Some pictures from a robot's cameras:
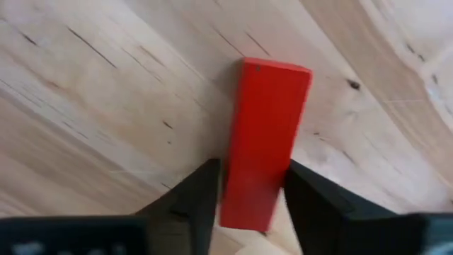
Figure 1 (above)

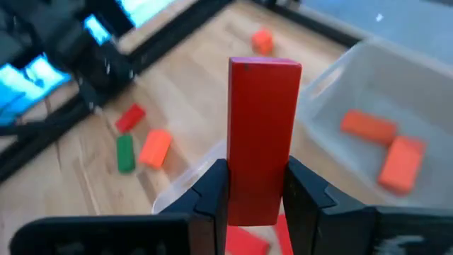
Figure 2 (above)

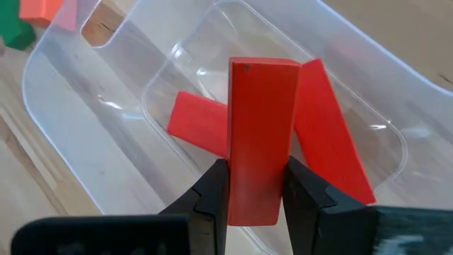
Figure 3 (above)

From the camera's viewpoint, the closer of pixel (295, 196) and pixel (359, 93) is pixel (295, 196).
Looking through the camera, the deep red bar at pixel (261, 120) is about 84 mm away.
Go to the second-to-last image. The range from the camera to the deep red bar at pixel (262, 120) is 86 mm.
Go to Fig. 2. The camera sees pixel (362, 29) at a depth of 390 mm.
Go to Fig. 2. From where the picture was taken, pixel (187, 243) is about 38 mm away.
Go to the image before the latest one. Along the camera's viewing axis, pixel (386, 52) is 272 mm out.
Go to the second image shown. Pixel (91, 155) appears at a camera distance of 445 mm.
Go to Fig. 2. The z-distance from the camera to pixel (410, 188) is 261 mm.
